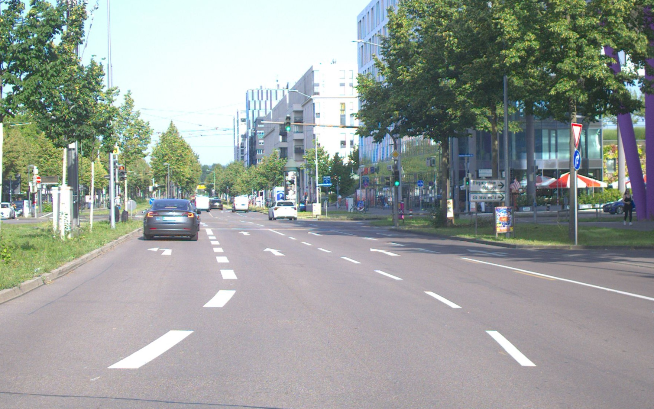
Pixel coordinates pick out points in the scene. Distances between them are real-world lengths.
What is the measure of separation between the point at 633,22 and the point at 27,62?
1946 centimetres

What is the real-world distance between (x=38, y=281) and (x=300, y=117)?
4804 cm

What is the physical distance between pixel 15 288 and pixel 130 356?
6200 mm

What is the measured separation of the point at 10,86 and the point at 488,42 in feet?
66.7

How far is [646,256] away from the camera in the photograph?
3004 centimetres

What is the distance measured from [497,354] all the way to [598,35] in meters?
28.0

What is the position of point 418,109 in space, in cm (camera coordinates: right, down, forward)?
(422, -435, 5892)

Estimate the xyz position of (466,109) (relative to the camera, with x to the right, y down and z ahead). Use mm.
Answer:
(6434, -4322, 58639)

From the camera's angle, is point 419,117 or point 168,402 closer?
point 168,402

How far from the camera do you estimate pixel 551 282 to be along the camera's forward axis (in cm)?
2141

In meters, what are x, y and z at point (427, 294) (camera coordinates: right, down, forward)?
(1.47, 1.31, 18.69)

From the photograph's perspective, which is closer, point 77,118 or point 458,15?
point 77,118

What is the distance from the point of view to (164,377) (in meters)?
9.90

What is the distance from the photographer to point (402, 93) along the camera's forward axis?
58.9 metres

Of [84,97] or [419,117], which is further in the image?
[419,117]

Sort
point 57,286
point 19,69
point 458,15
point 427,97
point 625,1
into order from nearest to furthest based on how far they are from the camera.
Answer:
point 57,286, point 19,69, point 625,1, point 458,15, point 427,97

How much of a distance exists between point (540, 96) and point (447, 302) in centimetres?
3090

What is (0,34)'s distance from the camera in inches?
909

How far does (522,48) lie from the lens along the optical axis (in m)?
37.4

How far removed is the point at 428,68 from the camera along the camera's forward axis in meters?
49.9

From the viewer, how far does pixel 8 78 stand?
2371cm

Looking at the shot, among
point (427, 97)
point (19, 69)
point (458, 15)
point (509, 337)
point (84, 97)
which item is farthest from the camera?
point (427, 97)

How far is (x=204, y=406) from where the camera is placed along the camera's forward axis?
27.7 feet
